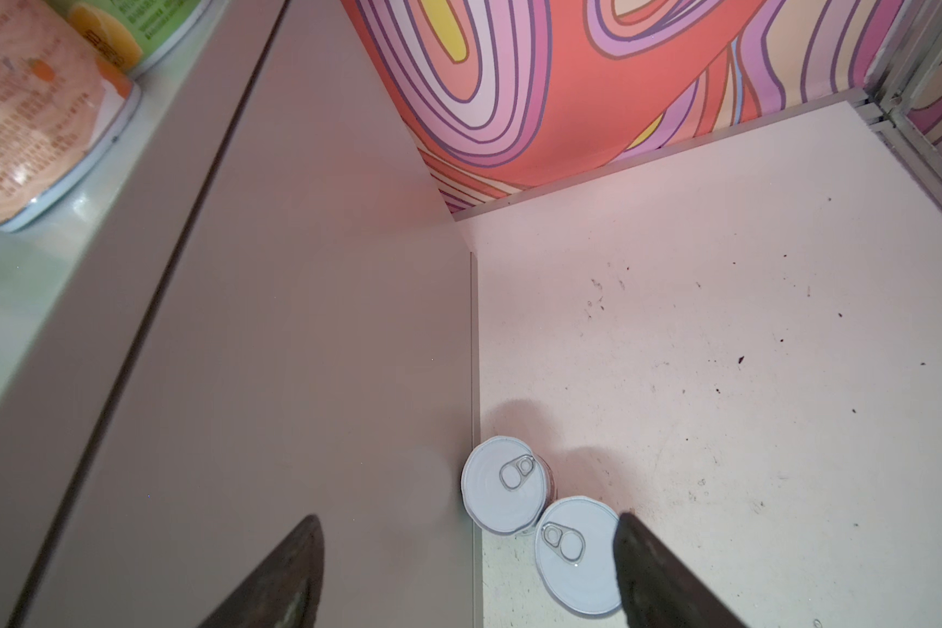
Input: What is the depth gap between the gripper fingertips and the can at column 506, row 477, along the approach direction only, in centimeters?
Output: Approx. 16.5cm.
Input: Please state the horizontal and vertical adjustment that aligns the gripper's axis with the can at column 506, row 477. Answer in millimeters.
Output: It's 41mm right and 165mm down.
